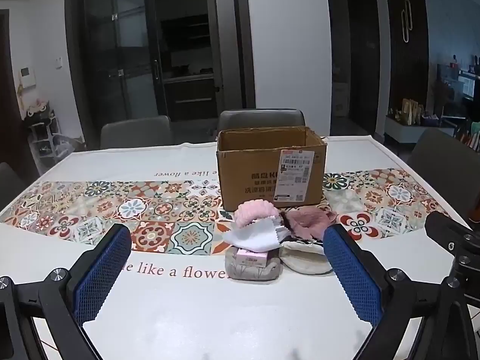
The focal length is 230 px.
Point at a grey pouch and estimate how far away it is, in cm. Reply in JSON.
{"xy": [239, 272], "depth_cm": 34.7}
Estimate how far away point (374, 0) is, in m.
1.985
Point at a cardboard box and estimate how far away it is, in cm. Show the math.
Pixel: (249, 169)
Edges: (218, 171), (324, 164)
Span in the image = √((324 - 218)² + (171 - 164)²) = 106 px
Physical span ≈ 22.7 cm
Distance = focal length × physical span / span in the image = 230 × 22.7 / 106 = 49.3 cm
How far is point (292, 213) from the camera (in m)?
0.424
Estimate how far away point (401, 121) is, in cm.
204.3
